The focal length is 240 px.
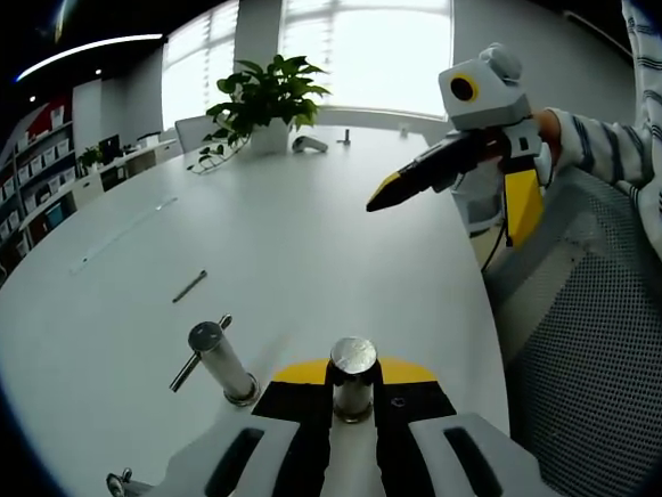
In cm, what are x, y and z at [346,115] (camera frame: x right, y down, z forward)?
(13.8, -131.7, 213.3)

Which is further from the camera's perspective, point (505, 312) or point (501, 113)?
point (505, 312)

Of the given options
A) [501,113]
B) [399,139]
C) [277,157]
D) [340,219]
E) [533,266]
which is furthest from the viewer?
[399,139]

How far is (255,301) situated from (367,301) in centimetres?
10.2

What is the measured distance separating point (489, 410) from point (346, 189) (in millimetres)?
412

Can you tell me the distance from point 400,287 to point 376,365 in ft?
0.452

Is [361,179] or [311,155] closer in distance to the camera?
[361,179]

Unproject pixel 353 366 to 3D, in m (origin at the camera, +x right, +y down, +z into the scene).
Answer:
(0.009, 0.049, 0.092)

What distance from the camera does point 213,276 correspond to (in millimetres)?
237

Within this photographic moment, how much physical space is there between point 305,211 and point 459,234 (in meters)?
0.233

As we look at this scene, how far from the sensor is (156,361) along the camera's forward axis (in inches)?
5.66

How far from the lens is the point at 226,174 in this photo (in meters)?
0.573

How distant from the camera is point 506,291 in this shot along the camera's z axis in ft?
0.696

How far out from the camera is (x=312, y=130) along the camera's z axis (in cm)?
136.4

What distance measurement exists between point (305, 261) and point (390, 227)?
13.5 centimetres

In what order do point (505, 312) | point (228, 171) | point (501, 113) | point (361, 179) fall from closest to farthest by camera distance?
point (501, 113), point (505, 312), point (361, 179), point (228, 171)

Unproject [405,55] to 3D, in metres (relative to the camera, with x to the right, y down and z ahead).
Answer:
(0.653, -1.838, 1.658)

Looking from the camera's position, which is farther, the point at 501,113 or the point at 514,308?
the point at 514,308

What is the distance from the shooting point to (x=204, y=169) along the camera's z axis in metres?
0.647

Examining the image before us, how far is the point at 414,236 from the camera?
1.004ft

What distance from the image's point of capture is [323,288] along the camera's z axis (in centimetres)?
22.4

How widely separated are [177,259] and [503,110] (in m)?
0.377

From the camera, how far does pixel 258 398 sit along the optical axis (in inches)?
5.27
